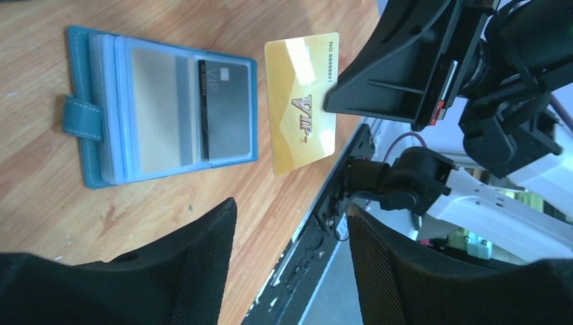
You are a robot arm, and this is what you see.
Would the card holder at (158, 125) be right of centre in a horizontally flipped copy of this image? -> Yes.
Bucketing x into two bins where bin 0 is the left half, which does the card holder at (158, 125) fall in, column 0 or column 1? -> Column 0.
